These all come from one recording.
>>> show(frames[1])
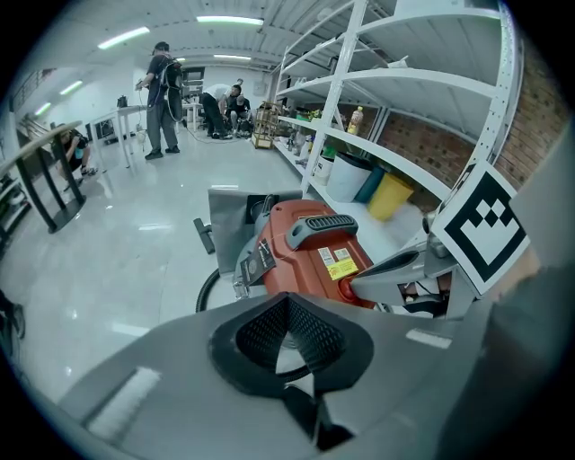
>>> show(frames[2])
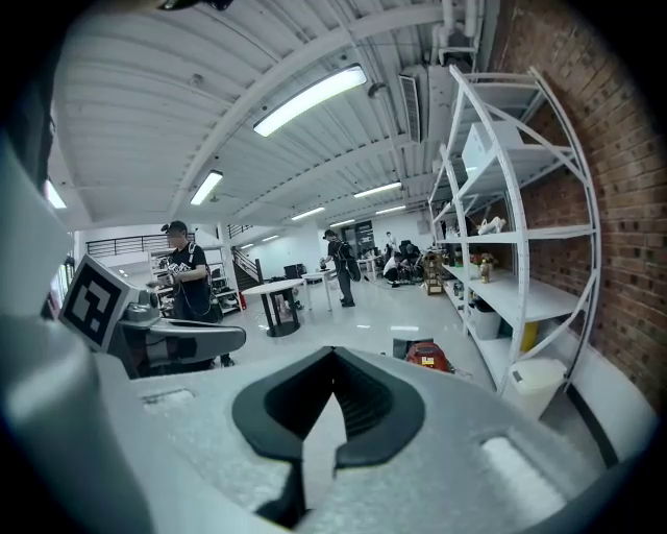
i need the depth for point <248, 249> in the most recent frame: Seen from the camera, point <248, 249> in the most recent frame lies at a depth of 520.0 centimetres.
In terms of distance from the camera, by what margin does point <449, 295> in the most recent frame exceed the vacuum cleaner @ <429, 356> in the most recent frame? The extra depth of point <449, 295> in the most recent frame over the vacuum cleaner @ <429, 356> in the most recent frame is 139.7 centimetres.
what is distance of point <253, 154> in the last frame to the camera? The range from the camera to point <253, 154> in the last frame is 201.9 centimetres.
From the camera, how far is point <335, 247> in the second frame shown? The depth at point <335, 247> in the second frame shown is 283.4 centimetres.
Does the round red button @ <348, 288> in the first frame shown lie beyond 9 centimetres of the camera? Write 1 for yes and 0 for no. 1
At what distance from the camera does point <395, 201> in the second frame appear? Measured from the camera, point <395, 201> in the second frame is 463.3 centimetres away.
